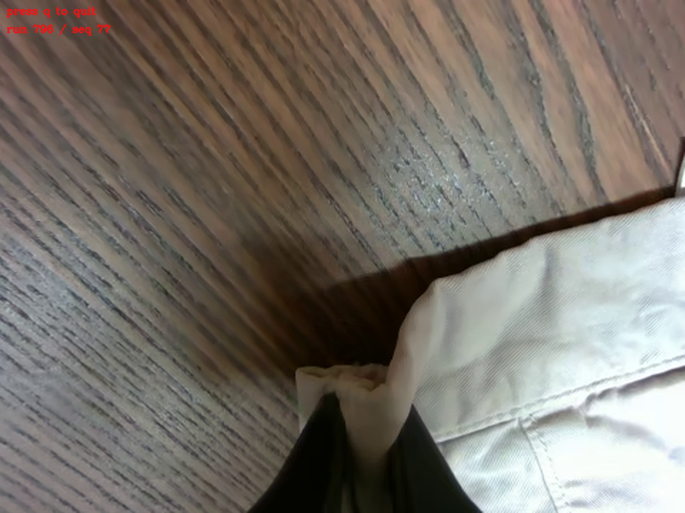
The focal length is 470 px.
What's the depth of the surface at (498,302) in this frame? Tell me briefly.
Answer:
101 millimetres.
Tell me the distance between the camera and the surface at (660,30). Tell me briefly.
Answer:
About 89 millimetres from the camera.
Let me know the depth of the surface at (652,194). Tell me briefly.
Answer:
Close to 100 millimetres.
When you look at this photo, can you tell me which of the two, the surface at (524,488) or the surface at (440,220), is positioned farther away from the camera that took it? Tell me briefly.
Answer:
The more distant is the surface at (524,488).
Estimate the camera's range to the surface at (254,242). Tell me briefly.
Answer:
About 91 millimetres from the camera.
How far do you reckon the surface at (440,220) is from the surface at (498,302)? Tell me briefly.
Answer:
Best guess: 24 millimetres.
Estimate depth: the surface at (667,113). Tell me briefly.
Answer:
Around 94 millimetres.
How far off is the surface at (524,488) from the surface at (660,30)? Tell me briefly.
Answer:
Close to 113 millimetres.
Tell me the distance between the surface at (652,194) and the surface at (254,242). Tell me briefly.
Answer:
It's about 88 millimetres.
